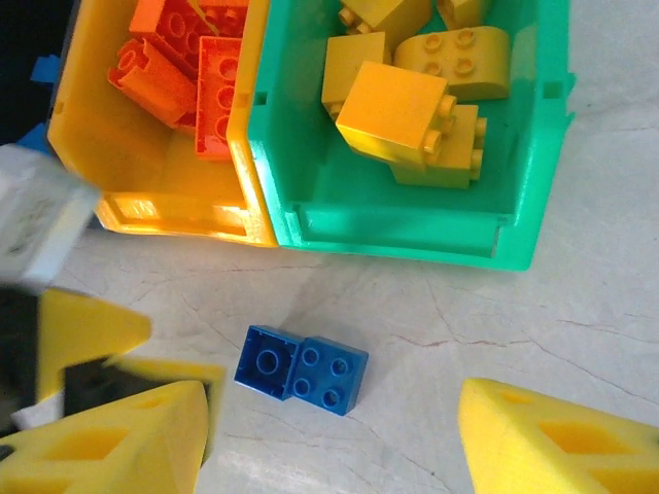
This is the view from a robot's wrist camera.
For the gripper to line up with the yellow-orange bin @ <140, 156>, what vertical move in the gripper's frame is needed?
up by 1.1 cm
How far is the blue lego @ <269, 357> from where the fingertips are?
13.3 cm
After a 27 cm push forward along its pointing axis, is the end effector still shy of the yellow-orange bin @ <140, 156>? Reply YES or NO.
NO
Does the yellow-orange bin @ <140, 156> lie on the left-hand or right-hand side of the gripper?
left
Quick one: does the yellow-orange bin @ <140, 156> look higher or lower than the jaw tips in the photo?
higher
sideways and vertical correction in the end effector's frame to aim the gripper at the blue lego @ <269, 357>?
left by 3.2 cm; down by 7.8 cm
